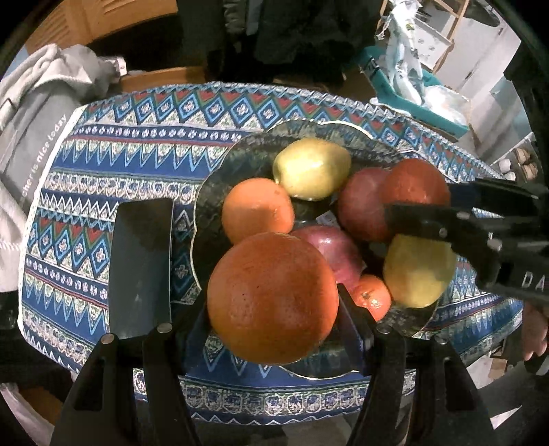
the camera and pixel column 367, row 72 more than 700 mm apart? (yes/no) no
the camera and pixel column 165, row 185 more than 100 mm apart? (yes/no) yes
the camera and pixel column 138, row 244 more than 93 mm apart? (yes/no) yes
the camera and pixel column 418, row 207 more than 63 mm apart? (yes/no) yes
the camera and pixel column 154, row 196 more than 100 mm apart? (yes/no) yes
